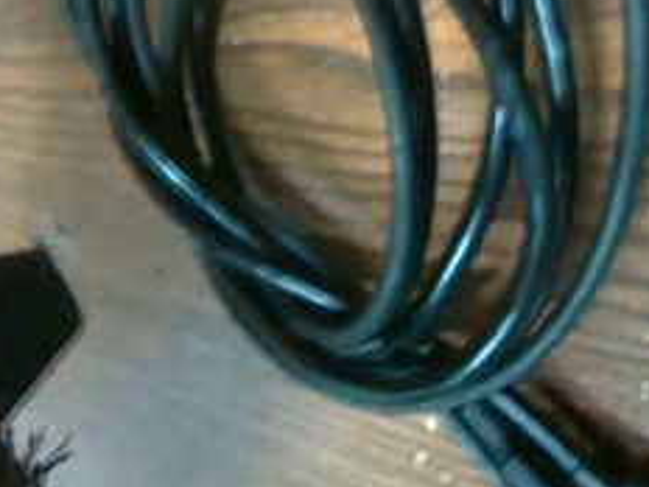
Check which of pixel (x=443, y=275) and pixel (x=62, y=468) is farther from the camera. Answer in a sentence.
Pixel (x=62, y=468) sits farther back.

What's the 3D distance pixel (x=384, y=466) to pixel (x=443, y=275)? Measure in m. Tell me briefly.
Looks like 0.07 m.

Tell me the distance between the camera and pixel (x=144, y=480). Measure in m. Tell me briefly.
Roughly 0.30 m.

Quick check: how far is pixel (x=479, y=267) from pixel (x=144, y=480)? Measure in m. Answer in a sentence.
I'd say 0.18 m.

Could you estimate how far pixel (x=479, y=267) is from the camera? Measure in m. Tell me briefly.
About 0.16 m from the camera.

Please compute the straight-line distance between pixel (x=62, y=468) and pixel (x=71, y=71). Measure in m. Tell me briefly.
roughly 0.17 m

How far from the camera would you say pixel (x=384, y=466) is? Measure in m. Tell me briefly.
Somewhere near 0.20 m.

From where this photo was taken, how far away is pixel (x=569, y=317)? Measure in m. Tell me briefly.
0.14 m from the camera.

